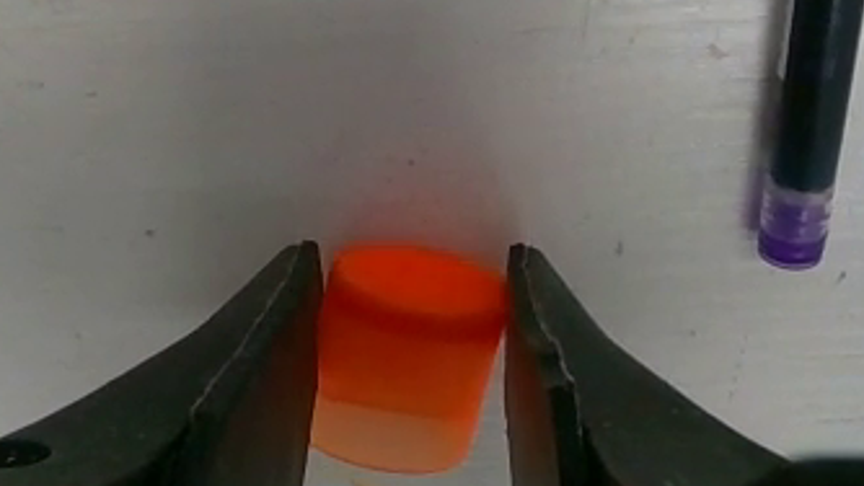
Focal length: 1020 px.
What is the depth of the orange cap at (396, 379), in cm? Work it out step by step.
True size ≈ 3.3 cm
Edge pixels: (375, 466), (429, 250)
Size in pixels = √((429 − 375)² + (466 − 250)²) = 223 px
Distance = focal length × true size ÷ size in pixels = 1020 × 3.3 ÷ 223 = 15.1 cm
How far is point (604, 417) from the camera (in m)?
0.086
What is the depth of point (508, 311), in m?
0.144
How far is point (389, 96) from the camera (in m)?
0.142
